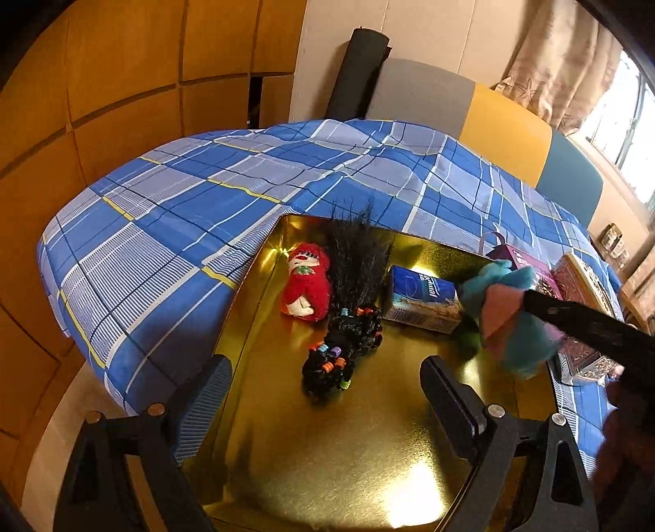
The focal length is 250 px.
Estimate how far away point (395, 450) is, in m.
0.15
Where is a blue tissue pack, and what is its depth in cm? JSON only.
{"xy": [421, 302], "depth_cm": 21.5}
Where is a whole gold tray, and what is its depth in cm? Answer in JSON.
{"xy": [327, 449], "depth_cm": 15.3}
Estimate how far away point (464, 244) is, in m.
0.35
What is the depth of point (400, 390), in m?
0.19
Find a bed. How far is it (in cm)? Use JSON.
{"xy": [196, 213], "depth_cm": 31.4}
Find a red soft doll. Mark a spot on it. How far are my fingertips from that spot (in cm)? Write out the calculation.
Where the fingertips would meet: at (324, 351), depth ≈ 13.1 cm
Red soft doll: at (307, 287), depth ≈ 19.3 cm
Ahead = object depth - fingertip depth = 19.3 - 13.1 = 6.2 cm
Right of the fingertips ≈ -1.4 cm
Down from the fingertips ≈ -3.3 cm
Total distance = sqrt(ahead^2 + right^2 + down^2) = sqrt(6.2^2 + (-1.4)^2 + (-3.3)^2) = 7.2 cm
